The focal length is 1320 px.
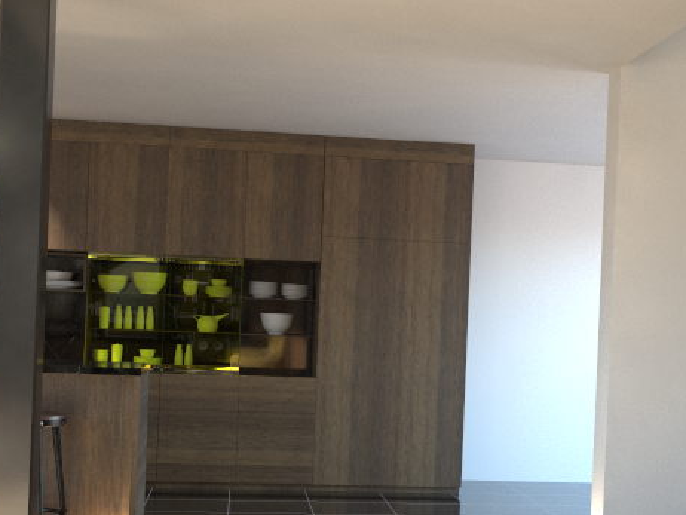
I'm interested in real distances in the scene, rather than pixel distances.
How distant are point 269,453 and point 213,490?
495 millimetres

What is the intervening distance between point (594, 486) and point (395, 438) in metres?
3.26

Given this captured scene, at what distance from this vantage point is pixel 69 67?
7714 millimetres

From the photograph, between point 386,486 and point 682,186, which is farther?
point 386,486

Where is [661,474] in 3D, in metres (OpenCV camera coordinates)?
(1.65, 1.12, 6.67)

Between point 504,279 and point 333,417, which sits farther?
point 504,279

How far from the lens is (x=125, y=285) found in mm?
10279

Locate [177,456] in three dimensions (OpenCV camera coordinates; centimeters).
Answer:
(-122, 148, 985)

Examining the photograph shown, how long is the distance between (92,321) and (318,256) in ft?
5.94

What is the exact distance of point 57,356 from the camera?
10.6m

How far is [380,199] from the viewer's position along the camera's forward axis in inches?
395

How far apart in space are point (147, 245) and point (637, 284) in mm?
4342

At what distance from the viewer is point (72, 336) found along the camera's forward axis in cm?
1061

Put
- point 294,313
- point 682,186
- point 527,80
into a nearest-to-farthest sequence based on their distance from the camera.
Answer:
point 682,186, point 527,80, point 294,313

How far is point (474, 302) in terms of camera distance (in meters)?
11.0

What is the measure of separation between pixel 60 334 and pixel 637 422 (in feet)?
17.8

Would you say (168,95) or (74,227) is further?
(74,227)

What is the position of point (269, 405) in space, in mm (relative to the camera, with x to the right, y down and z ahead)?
(-548, 1116, 9914)

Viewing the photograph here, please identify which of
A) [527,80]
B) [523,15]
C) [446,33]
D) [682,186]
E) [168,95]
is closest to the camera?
[523,15]

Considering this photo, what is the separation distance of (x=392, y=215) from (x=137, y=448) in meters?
3.75

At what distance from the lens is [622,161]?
6.76 m

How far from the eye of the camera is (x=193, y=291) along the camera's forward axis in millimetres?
10316

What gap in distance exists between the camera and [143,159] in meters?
9.91
